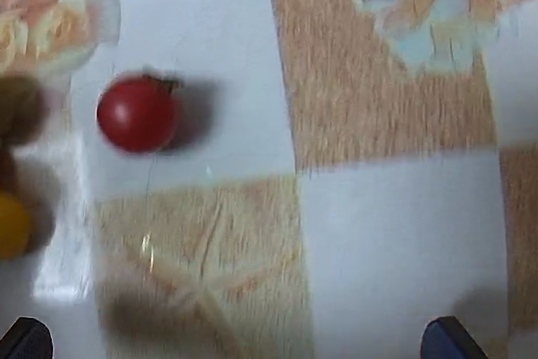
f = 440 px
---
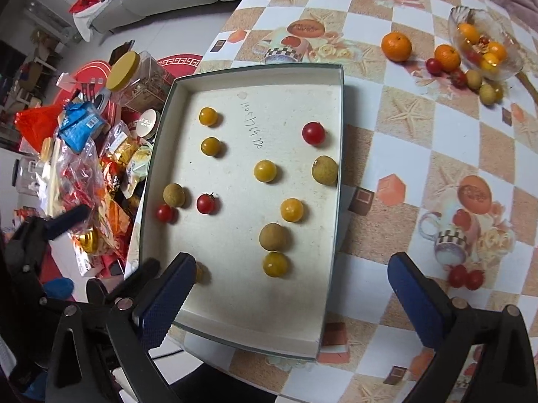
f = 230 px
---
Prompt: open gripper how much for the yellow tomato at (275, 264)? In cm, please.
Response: About 2.5 cm

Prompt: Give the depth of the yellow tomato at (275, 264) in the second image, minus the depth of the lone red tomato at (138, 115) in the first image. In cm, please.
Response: 9.0 cm

